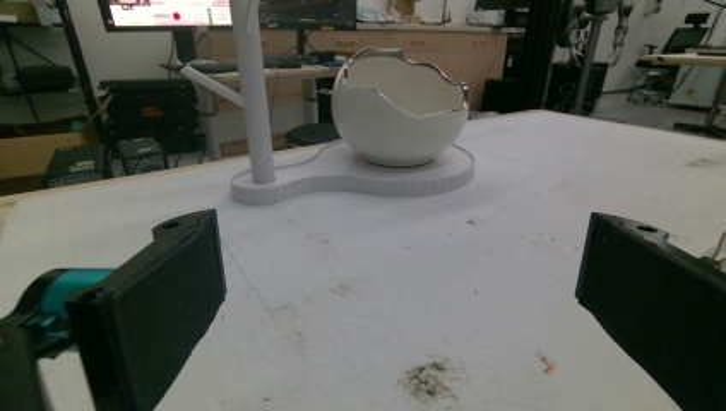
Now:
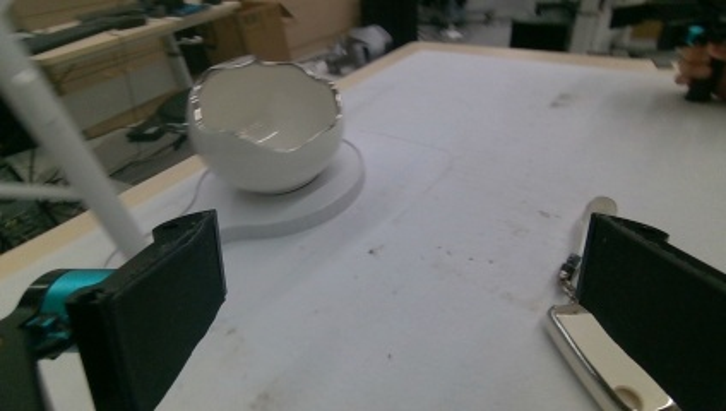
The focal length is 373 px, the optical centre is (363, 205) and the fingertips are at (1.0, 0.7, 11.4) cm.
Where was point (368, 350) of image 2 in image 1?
[454, 282]
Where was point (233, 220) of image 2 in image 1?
[347, 172]
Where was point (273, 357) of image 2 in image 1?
[359, 265]
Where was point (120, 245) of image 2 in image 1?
[254, 169]
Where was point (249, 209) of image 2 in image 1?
[362, 170]
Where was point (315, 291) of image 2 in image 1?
[410, 235]
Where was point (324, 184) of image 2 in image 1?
[433, 168]
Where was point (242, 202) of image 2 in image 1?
[357, 165]
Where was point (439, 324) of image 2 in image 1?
[533, 283]
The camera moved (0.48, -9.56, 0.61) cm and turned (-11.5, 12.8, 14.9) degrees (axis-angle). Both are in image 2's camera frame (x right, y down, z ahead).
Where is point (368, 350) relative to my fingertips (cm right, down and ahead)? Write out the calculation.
Match in image 1: (454, 282)
Lens distortion: small
With the camera's turn undone = (454, 282) rotated by (11.5, -12.8, -14.9) degrees = (375, 191)
Disparity in y = 191 - 350 = -159 px
Pixels from centre = 191 - 205 = -14 px
Depth = (focal length * move down - pixels from centre * move ahead) / disparity = (373 * (-9.56) - (-14) * 0.61) / (-159) = (-3565.88 - (-8.54)) / (-159) = -3557.34 / (-159) = 22.4 cm
Right of the camera = (x - centre x) * depth / focal length = (368 - 363) * 22.4 / 373 = 0.3 cm
Down from the camera = (y - centre y) * depth / focal length = (350 - 205) * 22.4 / 373 = 8.7 cm
From the fingertips = (right, down, depth) - fingertips = (0.3, 8.7, 22.4) - (1.0, 0.7, 11.4) = (-0.7, 8.0, 11.0) cm
Would closing now pinch that exact spot? no
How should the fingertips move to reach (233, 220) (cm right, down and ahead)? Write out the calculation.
Match in image 1: (347, 172)
Lens distortion: small
With the camera's turn undone = (347, 172) rotated by (11.5, -12.8, -14.9) degrees = (241, 109)
Disparity in y = 109 - 220 = -111 px
Pixels from centre = 109 - 205 = -96 px
Depth = (focal length * move down - pixels from centre * move ahead) / disparity = (373 * (-9.56) - (-96) * 0.61) / (-111) = (-3565.88 - (-58.56)) / (-111) = -3507.32 / (-111) = 31.6 cm
Right of the camera = (x - centre x) * depth / focal length = (233 - 363) * 31.6 / 373 = -11.0 cm
Down from the camera = (y - centre y) * depth / focal length = (220 - 205) * 31.6 / 373 = 1.3 cm
From the fingertips = (right, down, depth) - fingertips = (-11.0, 1.3, 31.6) - (1.0, 0.7, 11.4) = (-12.0, 0.6, 20.2) cm
Would closing now pinch that exact spot? no
